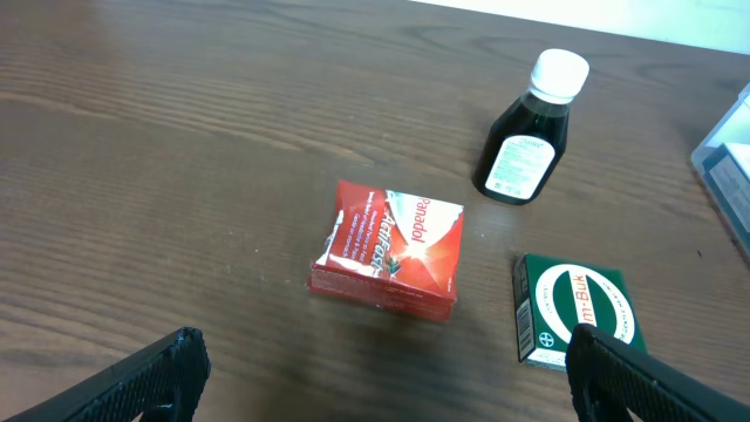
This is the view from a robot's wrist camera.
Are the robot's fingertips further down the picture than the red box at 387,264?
yes
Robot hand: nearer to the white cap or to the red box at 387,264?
the red box
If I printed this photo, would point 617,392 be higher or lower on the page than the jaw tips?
lower
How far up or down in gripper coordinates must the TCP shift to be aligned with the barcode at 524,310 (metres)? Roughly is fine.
0.08 metres down
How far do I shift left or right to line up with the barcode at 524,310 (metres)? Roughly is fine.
0.09 metres to the right
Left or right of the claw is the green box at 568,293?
right
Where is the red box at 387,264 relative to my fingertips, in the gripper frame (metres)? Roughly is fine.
0.01 metres to the right, then 0.05 metres down, then 0.11 metres forward
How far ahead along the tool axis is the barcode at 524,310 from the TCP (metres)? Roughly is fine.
0.10 metres
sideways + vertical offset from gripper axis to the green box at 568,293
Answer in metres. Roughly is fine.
0.11 metres to the right, then 0.07 metres down
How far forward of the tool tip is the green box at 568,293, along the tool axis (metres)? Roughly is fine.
0.11 metres
